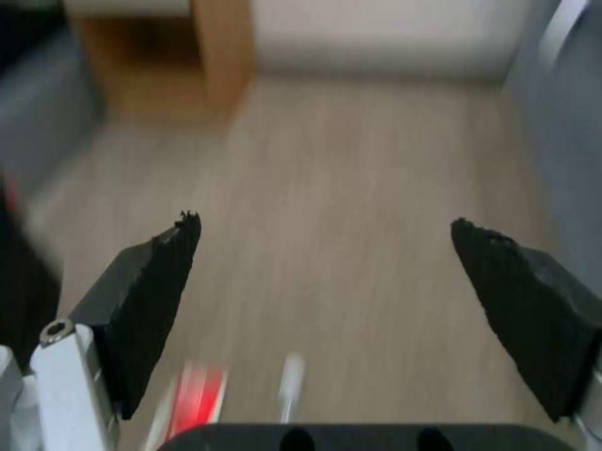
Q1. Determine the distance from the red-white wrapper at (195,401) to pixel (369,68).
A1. 90.1 centimetres

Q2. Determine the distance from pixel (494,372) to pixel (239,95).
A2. 90.3 centimetres

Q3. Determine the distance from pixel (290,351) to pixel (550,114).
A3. 58.6 centimetres

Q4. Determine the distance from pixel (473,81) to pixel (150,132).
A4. 106.1 centimetres

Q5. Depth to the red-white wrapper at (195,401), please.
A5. 49.0 centimetres

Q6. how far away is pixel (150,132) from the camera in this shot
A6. 101.4 centimetres

